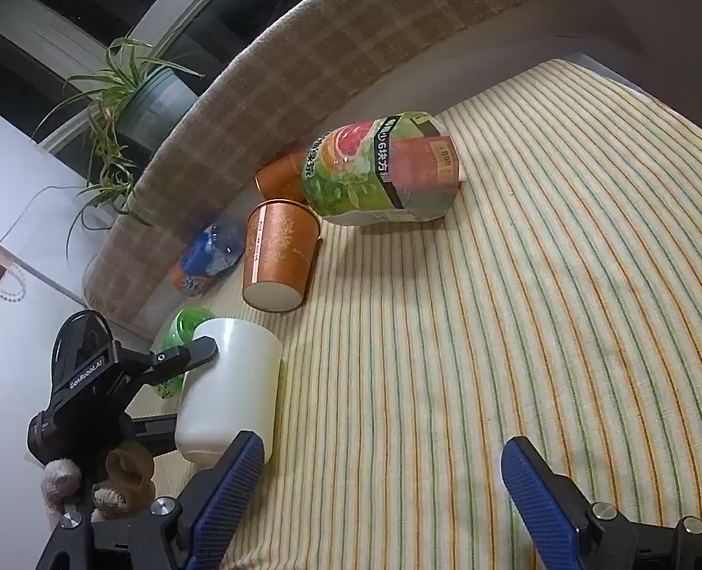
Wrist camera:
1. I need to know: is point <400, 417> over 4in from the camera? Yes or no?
yes
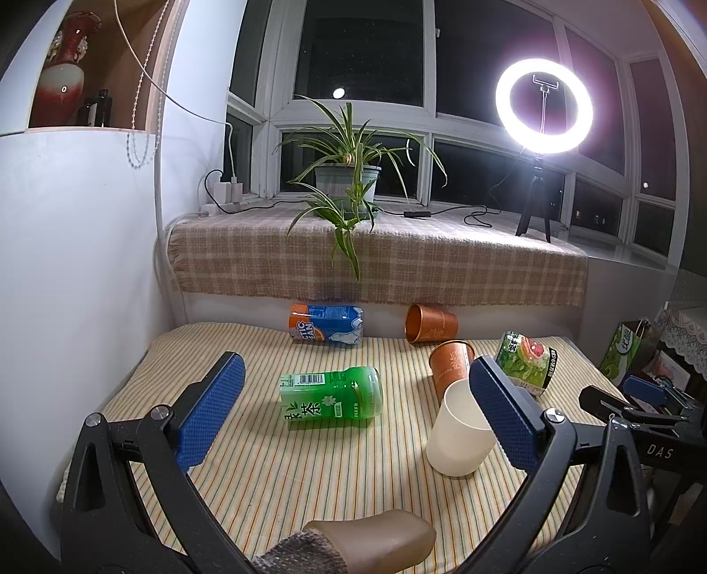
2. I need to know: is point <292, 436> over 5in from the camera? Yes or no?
yes
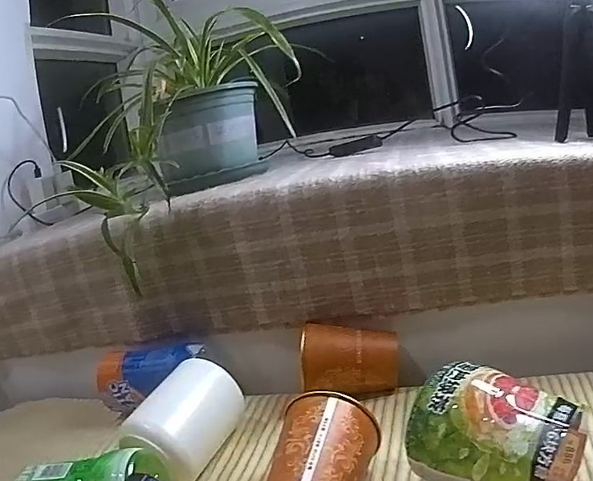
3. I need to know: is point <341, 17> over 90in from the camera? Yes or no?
no
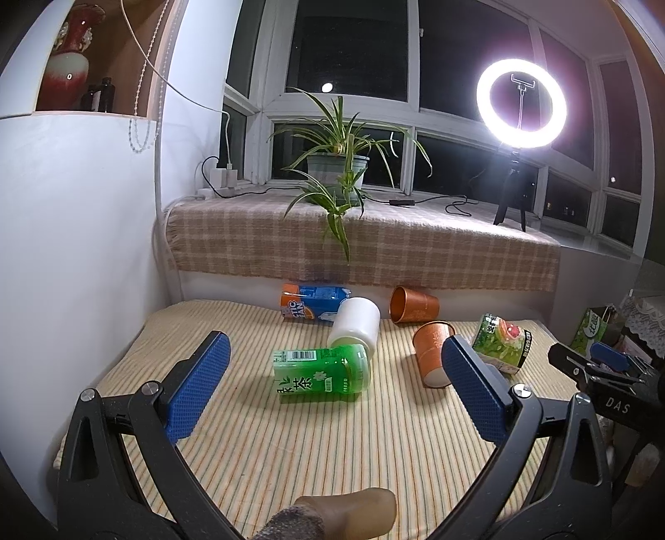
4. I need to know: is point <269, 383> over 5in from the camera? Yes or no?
yes
